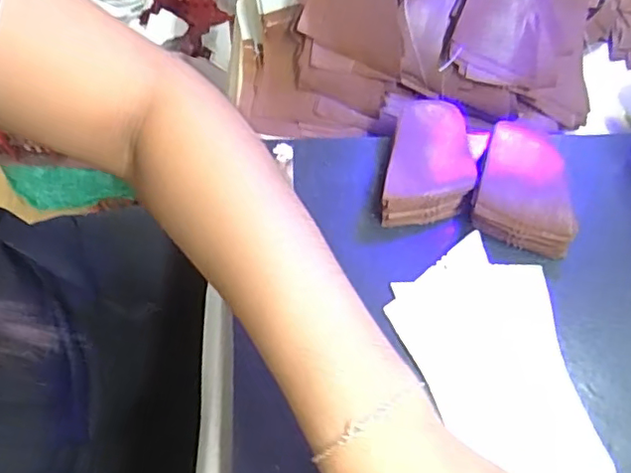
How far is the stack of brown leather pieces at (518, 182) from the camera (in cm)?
37.9
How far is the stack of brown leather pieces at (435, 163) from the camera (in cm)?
39.1
